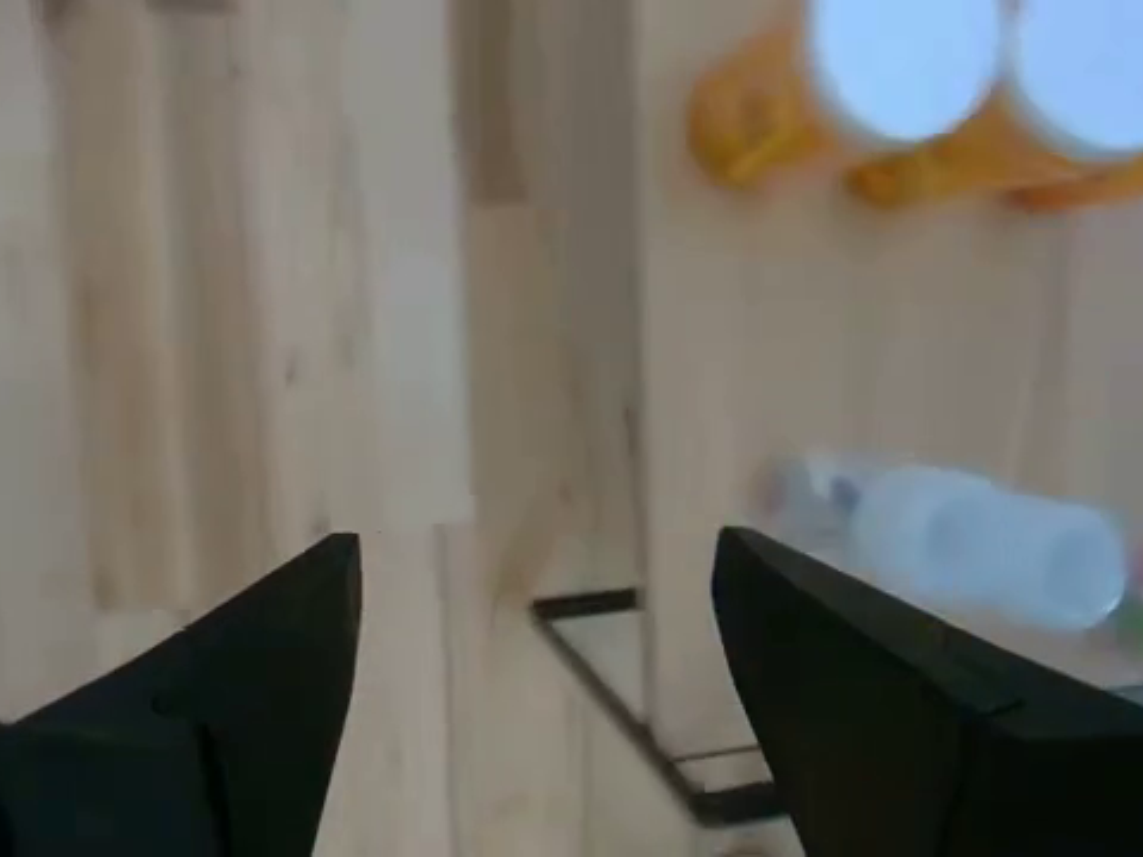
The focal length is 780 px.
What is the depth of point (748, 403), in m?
0.234
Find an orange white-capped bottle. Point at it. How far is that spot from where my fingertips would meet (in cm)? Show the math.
Where the fingertips would meet: at (546, 567), depth ≈ 10.9 cm
Orange white-capped bottle: at (867, 72), depth ≈ 16.2 cm
Ahead = object depth - fingertip depth = 16.2 - 10.9 = 5.3 cm
Right of the fingertips ≈ 7.3 cm
Down from the fingertips ≈ -9.5 cm
Distance = √(ahead² + right² + down²) = √(5.3² + 7.3² + (-9.5)²) = 13.1 cm
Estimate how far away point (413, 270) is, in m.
0.357
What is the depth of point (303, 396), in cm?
35.4
